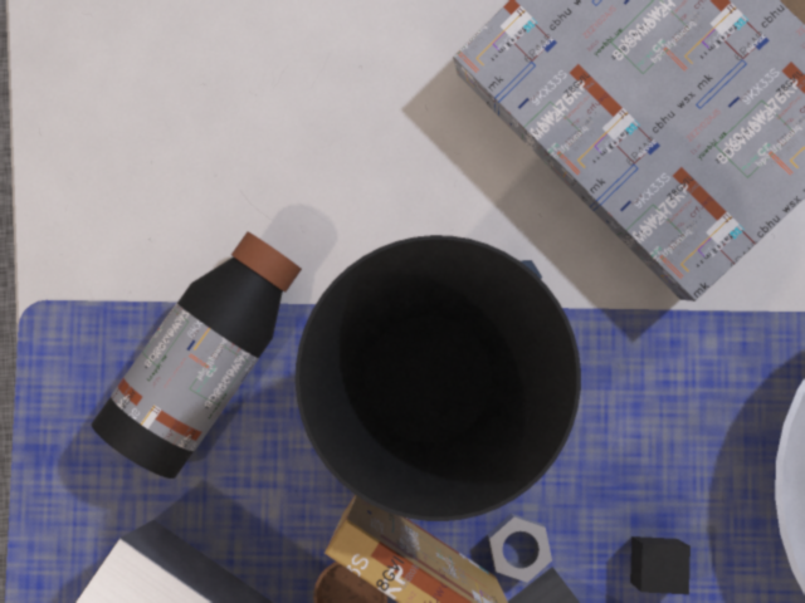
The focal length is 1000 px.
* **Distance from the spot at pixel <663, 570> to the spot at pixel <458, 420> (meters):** 0.112
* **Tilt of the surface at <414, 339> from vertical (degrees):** 90
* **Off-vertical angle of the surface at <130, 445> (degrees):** 86
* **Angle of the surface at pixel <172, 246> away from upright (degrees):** 90
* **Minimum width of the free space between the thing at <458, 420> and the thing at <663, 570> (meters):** 0.086
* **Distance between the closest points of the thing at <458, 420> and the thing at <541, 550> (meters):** 0.041
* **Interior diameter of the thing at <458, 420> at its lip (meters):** 0.091
